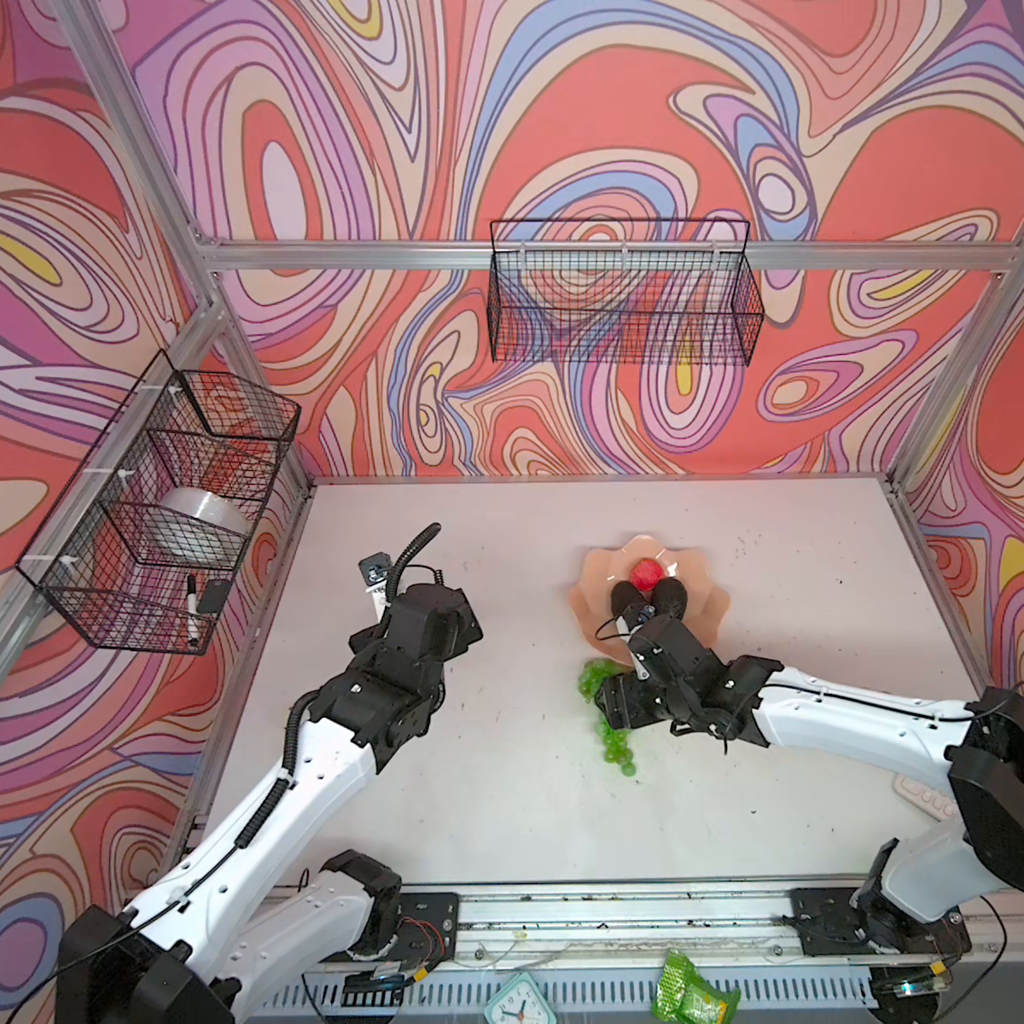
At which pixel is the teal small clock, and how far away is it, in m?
(520, 1001), 0.684 m
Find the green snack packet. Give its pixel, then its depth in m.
(683, 994), 0.701 m
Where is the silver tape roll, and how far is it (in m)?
(200, 522), 0.708 m
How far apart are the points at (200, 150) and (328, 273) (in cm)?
20.5
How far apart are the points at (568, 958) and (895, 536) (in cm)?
89.5
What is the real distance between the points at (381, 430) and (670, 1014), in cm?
99.9
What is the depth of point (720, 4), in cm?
73.9
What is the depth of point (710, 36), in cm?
75.8
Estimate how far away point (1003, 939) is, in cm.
67.8
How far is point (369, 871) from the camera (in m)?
0.667
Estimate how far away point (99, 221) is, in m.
0.746
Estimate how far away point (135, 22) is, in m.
0.717
